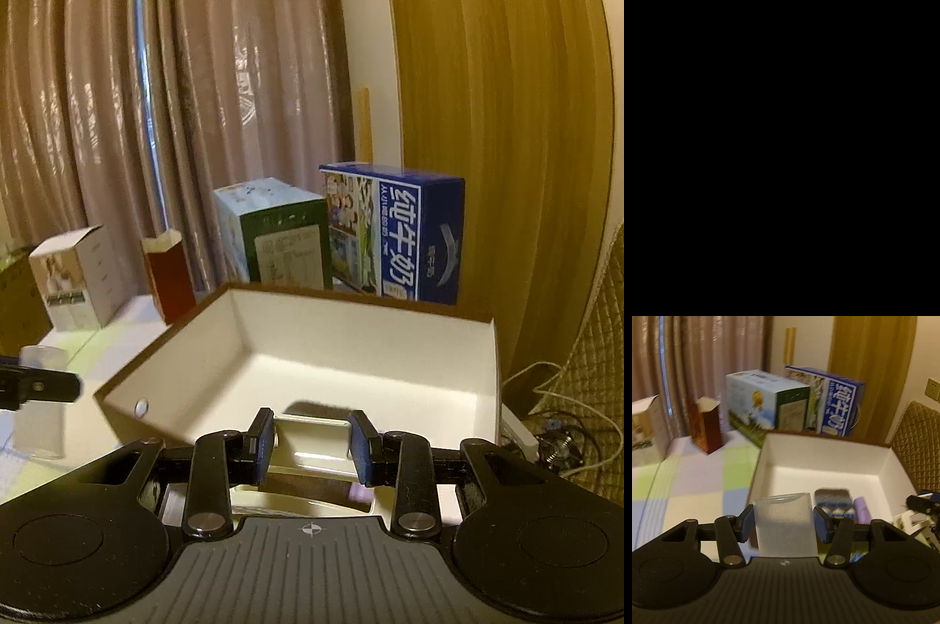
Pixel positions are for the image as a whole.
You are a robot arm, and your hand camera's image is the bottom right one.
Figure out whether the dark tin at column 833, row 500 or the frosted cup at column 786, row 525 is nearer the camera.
the frosted cup
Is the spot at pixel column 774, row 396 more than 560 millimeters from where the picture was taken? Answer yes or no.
no
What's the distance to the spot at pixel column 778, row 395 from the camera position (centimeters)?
38.5 centimeters
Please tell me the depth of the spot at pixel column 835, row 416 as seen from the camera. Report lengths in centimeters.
53.1 centimeters
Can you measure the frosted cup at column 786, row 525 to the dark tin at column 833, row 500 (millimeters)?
268 millimeters
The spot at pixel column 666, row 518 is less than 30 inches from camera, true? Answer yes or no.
yes
